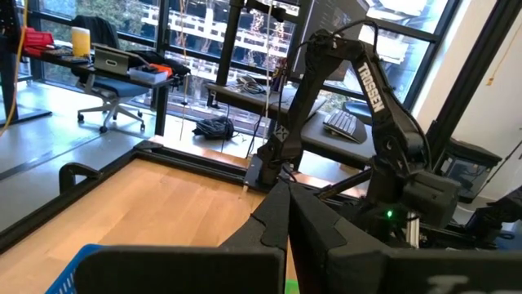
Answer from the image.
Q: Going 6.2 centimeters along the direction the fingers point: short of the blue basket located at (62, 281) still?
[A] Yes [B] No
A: [A]
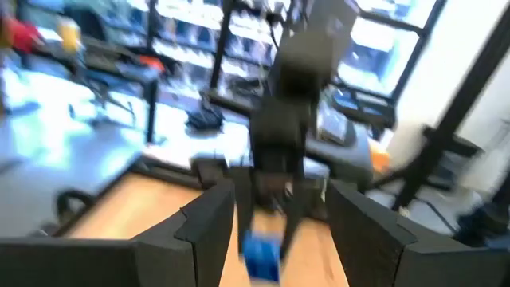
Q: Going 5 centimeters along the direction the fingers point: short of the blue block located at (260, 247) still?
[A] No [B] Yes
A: [B]
